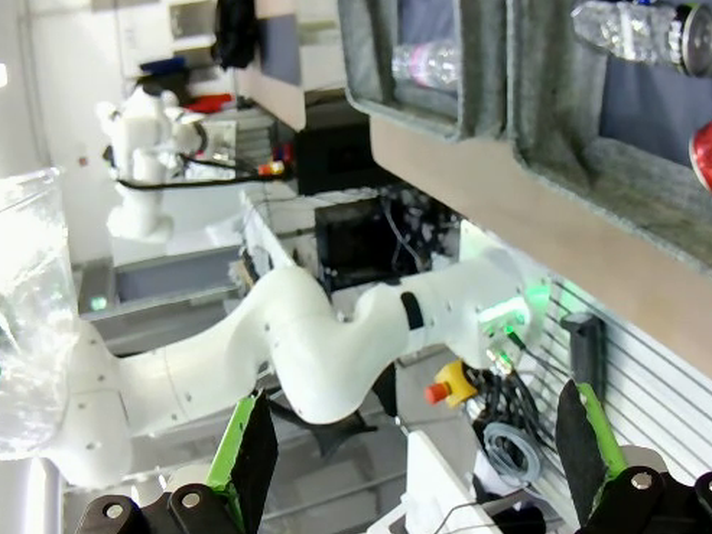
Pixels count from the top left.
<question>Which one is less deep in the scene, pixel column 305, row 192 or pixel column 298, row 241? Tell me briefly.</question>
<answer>Pixel column 305, row 192 is closer.</answer>
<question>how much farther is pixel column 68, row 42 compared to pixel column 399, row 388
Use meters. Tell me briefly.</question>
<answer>I'd say 1.43 metres.</answer>
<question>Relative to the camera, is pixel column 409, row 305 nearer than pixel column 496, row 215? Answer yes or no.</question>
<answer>no</answer>
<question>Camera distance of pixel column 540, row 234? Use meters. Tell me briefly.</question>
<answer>I'd estimate 0.53 metres.</answer>
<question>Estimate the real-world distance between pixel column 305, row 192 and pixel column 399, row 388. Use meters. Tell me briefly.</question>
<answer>1.11 metres</answer>
